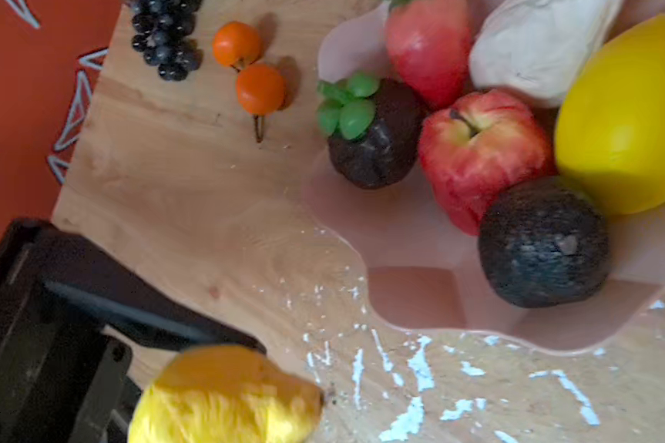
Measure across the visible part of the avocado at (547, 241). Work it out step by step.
Actual size ≈ 5.3 cm
Endpoints: (479, 254), (608, 231)
Size in pixels = √((608 − 479)² + (254 − 231)²) = 131 px
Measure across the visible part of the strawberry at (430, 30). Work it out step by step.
Actual size ≈ 4.8 cm
Endpoints: (386, 44), (469, 20)
Size in pixels = √((469 − 386)² + (44 − 20)²) = 86 px
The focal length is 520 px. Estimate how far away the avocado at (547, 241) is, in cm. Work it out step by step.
Depth = focal length × actual size ÷ size in pixels = 520 × 5.3 ÷ 131 = 21.0 cm
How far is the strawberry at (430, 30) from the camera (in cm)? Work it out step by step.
Depth = focal length × actual size ÷ size in pixels = 520 × 4.8 ÷ 86 = 29.0 cm
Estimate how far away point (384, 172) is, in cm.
30.4
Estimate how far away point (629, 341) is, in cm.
26.9
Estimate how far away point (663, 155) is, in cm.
21.7
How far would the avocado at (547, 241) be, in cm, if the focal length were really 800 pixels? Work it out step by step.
Depth = focal length × actual size ÷ size in pixels = 800 × 5.3 ÷ 131 = 32.4 cm
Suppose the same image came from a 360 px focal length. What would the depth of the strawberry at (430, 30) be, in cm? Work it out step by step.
Depth = focal length × actual size ÷ size in pixels = 360 × 4.8 ÷ 86 = 20.1 cm
